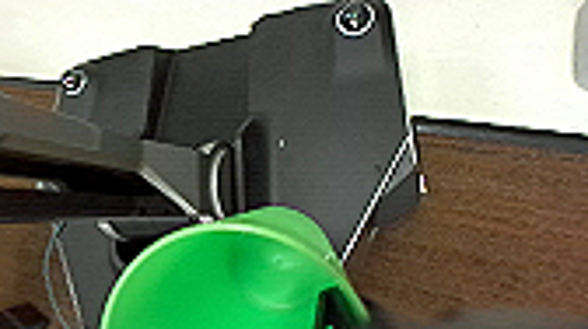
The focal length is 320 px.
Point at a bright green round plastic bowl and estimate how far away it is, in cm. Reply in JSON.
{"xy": [222, 285], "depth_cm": 17.5}
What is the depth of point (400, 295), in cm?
64.5
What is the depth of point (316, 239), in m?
0.159
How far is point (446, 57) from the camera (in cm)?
68.0
